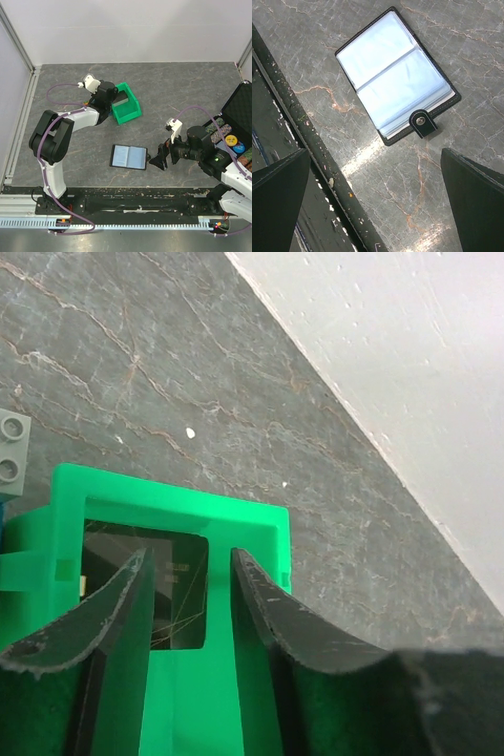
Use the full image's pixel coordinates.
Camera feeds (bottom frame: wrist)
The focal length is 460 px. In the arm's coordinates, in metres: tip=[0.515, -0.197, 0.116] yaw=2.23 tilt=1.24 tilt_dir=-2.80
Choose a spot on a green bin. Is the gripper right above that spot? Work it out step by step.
Green bin: pixel (166, 488)
Where the gripper would land: (95, 574)
Error right in the image: about 0.006 m
Error up in the image: about 0.031 m
Image right, in the arm's axes = (cos(yaw), sin(yaw)) = (cos(2.23), sin(2.23)) = (-0.612, 0.790)
Image up, in the arm's axes = (-sin(yaw), cos(yaw)) = (-0.790, -0.612)
Move = error right * image right + error up * image up = 0.006 * (-0.612, 0.790) + 0.031 * (-0.790, -0.612) = (-0.028, -0.014) m
Target = tip + move = (0.515, -0.197) + (-0.028, -0.014) = (0.487, -0.211) m
Length of the move = sqrt((-0.028)^2 + (-0.014)^2) = 0.031 m
Lined up (within 0.02 m)? 0.031 >= 0.02, so no
